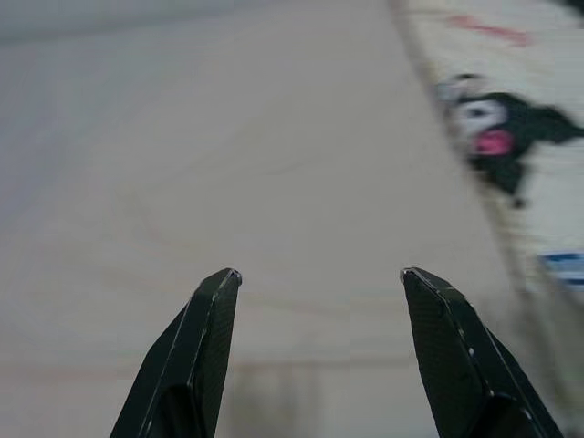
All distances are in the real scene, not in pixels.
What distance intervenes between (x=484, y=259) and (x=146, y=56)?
2.535ft

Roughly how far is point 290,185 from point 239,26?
1.563 feet

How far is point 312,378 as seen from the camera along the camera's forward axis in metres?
0.400

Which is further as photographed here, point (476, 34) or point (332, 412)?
point (476, 34)

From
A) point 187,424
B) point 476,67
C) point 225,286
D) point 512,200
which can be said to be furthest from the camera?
point 476,67

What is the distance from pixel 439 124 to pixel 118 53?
69.6 centimetres

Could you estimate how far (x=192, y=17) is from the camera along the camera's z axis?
85.8 cm

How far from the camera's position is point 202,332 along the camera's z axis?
0.078 m

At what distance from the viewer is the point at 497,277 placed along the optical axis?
0.440m

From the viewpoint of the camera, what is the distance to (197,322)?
0.081 m

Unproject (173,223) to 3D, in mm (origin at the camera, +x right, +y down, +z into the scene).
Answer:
(-172, 2, 534)

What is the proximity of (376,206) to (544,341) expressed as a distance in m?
0.244

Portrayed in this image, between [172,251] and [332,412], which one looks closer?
[332,412]

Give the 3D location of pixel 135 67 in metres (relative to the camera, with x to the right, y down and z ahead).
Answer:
(-0.340, -0.332, 0.796)

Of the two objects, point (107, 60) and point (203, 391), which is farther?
point (107, 60)

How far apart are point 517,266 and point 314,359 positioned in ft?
0.856

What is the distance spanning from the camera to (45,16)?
2.791 feet

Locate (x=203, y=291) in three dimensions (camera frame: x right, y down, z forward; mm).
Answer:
(-22, 17, 91)

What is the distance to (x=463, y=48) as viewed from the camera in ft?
2.055

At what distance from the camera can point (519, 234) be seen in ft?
1.432

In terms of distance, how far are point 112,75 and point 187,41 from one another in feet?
0.575

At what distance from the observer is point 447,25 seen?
0.668m

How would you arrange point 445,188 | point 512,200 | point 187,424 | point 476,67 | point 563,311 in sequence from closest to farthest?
point 187,424
point 563,311
point 512,200
point 445,188
point 476,67
